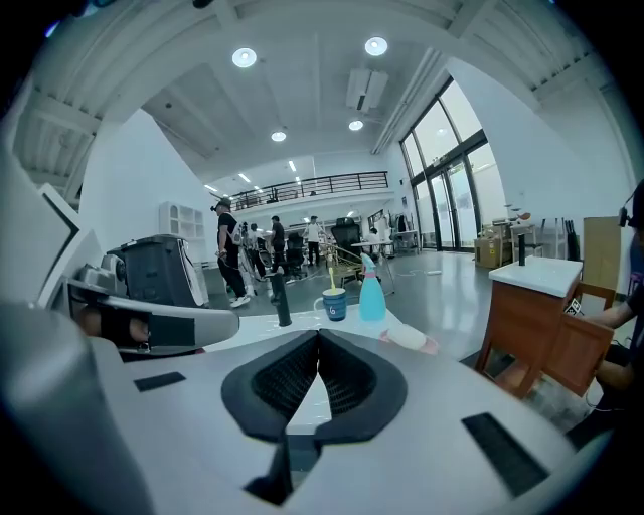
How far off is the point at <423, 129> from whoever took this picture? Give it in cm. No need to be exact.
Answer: Approx. 320 cm
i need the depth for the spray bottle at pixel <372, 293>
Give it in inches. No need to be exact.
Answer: Approx. 17 in
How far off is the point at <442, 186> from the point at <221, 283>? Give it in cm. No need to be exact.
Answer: Approx. 589 cm
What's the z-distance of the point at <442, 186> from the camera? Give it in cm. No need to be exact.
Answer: Approx. 330 cm
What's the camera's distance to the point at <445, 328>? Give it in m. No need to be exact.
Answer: Approx. 0.89 m
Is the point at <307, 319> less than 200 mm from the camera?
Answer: No
